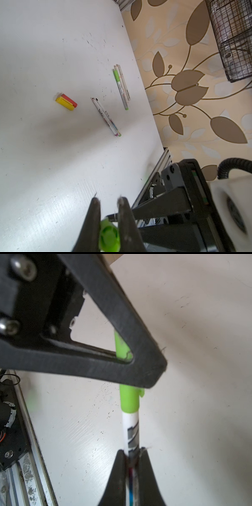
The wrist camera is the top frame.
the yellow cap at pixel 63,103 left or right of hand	left
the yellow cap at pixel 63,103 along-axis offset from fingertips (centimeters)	24.0
